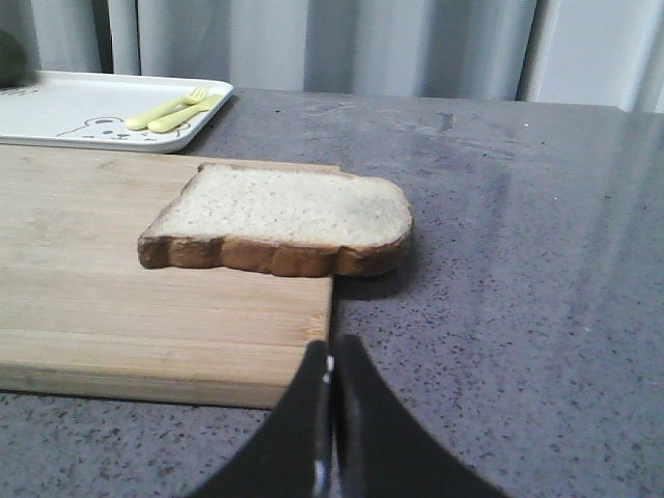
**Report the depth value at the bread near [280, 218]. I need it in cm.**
28.0cm

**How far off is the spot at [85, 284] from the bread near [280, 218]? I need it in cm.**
10.1cm

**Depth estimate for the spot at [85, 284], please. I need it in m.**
0.245m

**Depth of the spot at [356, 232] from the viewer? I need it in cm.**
26.9cm

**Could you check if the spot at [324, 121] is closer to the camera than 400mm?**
no

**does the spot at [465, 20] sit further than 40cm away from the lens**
yes

